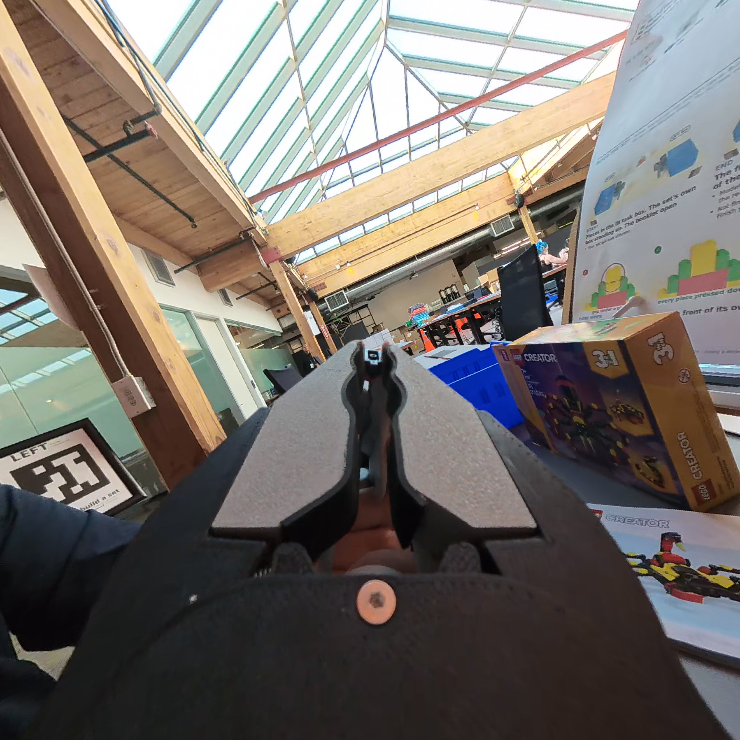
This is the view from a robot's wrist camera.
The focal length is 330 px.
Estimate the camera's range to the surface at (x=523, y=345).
339 mm
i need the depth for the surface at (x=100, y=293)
1035 mm
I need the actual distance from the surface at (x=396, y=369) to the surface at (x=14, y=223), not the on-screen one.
3797 mm
